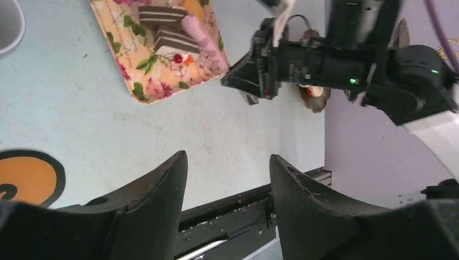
Moving the gripper left: does that take it toward the floral tray at (158, 76)? Return a boolean. -> True
Seen from the wrist camera, is moving the floral tray at (158, 76) toward the mug at (12, 14) a move to the right or to the left? -> Left.
Answer farther or closer: relative to the camera, which way must the floral tray at (158, 76) move to reach the mug at (12, 14)? -> Closer.
Judging by the image, which way, down or up, should the floral tray at (158, 76) go to reach the mug at (12, 14)? -> Up.
